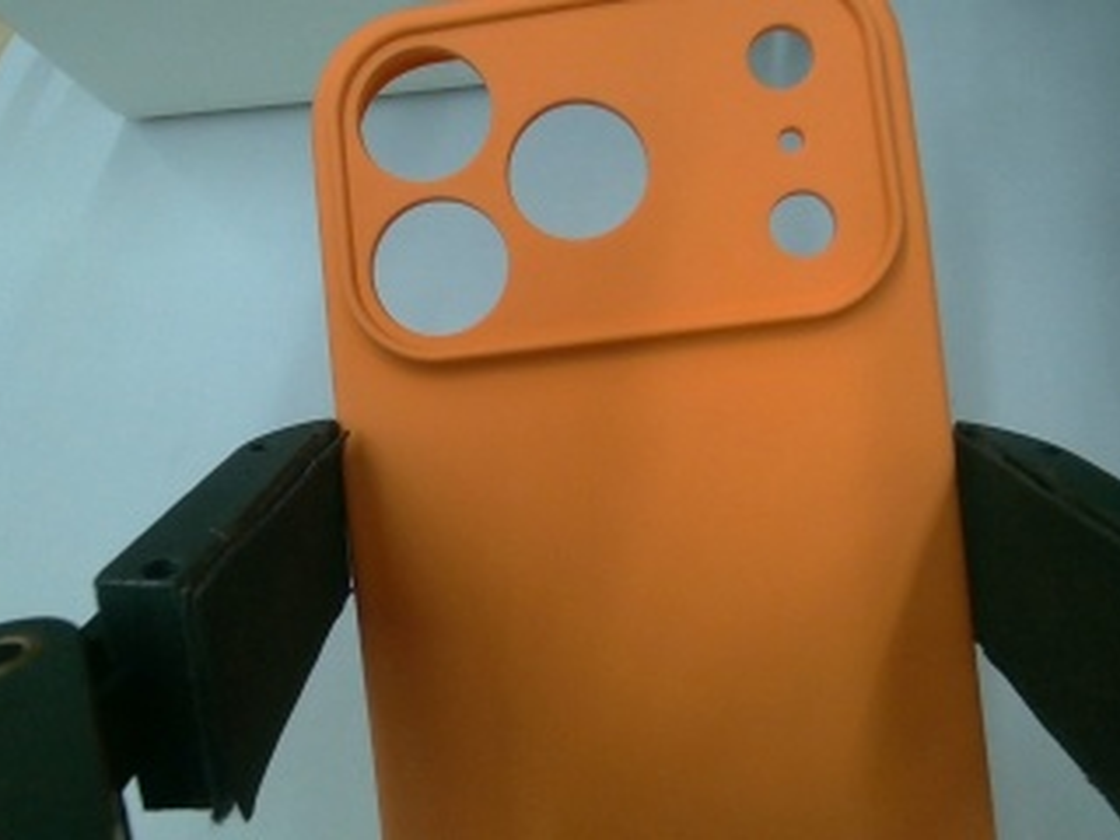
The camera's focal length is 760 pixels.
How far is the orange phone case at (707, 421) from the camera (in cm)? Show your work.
True span: about 6.7 cm
Endpoints: (346, 459), (941, 397)
Apparent span = sqrt((941 - 346)^2 + (459 - 397)^2) = 598 px
Distance = focal length * true span / apparent span = 760 * 6.7 / 598 = 8.5 cm
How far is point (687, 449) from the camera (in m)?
0.084
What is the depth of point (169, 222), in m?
0.296
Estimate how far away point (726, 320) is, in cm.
8.3
